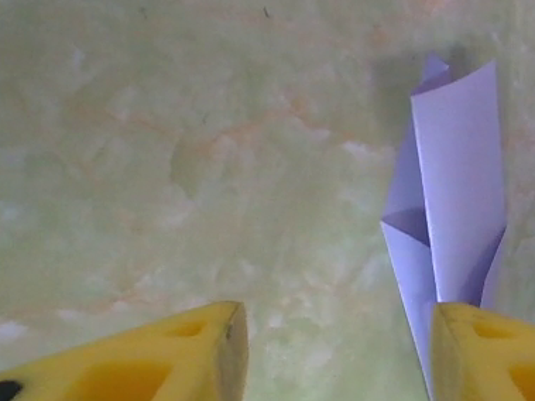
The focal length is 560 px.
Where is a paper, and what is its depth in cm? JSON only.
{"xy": [446, 212], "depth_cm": 27.6}
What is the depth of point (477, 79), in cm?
30.5
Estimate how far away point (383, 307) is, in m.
0.25
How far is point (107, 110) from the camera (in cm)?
18.0
